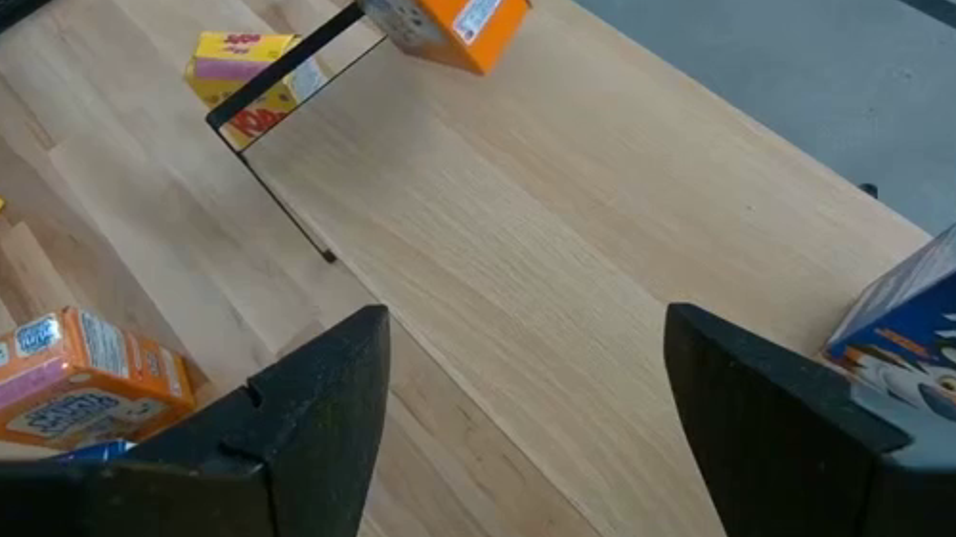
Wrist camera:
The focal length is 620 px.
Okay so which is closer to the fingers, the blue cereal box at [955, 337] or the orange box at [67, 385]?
blue cereal box
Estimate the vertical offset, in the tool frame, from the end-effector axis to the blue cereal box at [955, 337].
down 3.8 cm
